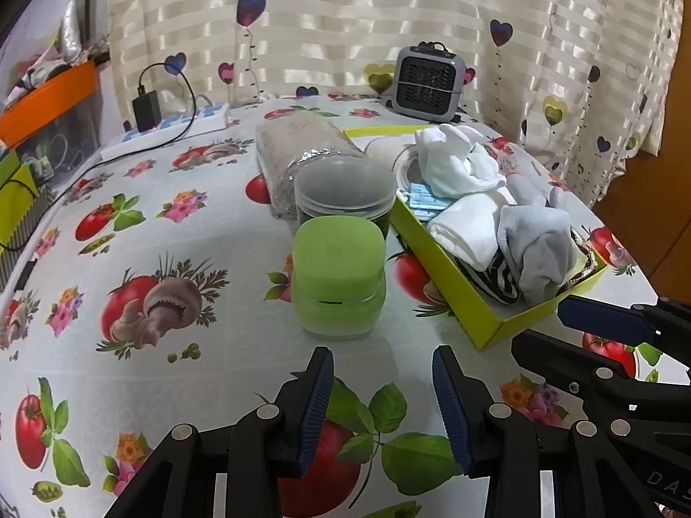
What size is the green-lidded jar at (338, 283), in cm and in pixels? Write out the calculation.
Actual size ≈ 7.0 cm
Endpoints: (338, 216), (338, 338)
Apparent size = 338 - 216 = 122 px
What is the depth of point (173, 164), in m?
0.310
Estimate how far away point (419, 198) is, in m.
0.238
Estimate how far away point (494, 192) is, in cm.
21.6
